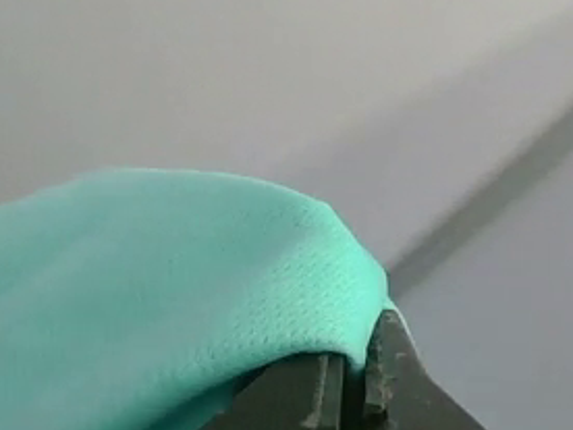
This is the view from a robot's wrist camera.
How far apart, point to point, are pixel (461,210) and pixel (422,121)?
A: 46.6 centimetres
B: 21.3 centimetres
B
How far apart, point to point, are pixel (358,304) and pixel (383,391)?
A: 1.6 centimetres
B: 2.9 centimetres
B
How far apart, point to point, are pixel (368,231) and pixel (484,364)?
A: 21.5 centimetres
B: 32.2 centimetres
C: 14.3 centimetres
A
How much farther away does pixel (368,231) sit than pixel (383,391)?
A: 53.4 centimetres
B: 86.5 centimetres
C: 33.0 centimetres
B
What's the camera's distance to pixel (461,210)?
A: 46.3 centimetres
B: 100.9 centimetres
B
